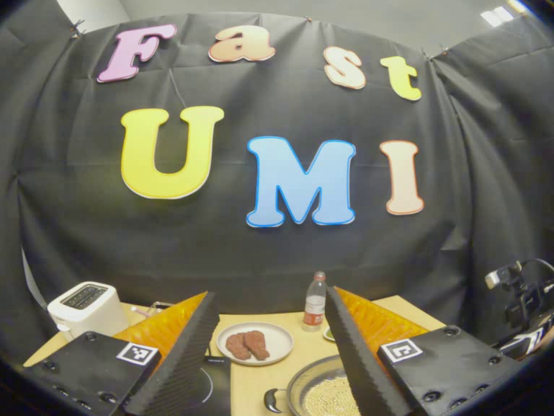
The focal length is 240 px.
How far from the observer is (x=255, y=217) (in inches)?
28.50

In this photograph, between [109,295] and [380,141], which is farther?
[380,141]

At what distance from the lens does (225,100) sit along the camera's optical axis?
2.199 feet

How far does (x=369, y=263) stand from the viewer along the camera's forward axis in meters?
0.79

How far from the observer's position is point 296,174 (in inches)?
28.44

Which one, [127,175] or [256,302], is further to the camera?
[256,302]

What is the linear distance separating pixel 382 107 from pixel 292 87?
0.37 m

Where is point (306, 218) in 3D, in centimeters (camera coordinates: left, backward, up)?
(-9.7, -74.6, -4.1)

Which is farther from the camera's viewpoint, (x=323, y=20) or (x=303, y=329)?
(x=323, y=20)

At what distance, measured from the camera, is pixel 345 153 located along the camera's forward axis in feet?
2.42

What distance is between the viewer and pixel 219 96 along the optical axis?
2.186ft

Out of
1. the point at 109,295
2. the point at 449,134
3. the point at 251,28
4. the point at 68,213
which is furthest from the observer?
the point at 449,134

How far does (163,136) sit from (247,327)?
29.08 inches

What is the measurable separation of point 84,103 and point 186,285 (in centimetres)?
87.5

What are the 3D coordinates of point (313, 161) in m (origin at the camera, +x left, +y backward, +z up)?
(-0.119, -0.734, 0.170)

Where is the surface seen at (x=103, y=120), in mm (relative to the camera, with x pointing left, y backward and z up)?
(611, -583, 337)

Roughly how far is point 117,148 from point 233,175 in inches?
16.28

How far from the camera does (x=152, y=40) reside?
1.984 feet

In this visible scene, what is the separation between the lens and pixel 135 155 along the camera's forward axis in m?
0.62

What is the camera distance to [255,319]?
0.71m

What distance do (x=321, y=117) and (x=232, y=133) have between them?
0.31 metres

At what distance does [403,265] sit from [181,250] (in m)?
0.84

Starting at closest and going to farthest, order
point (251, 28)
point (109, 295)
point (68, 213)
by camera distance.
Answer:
point (109, 295)
point (68, 213)
point (251, 28)
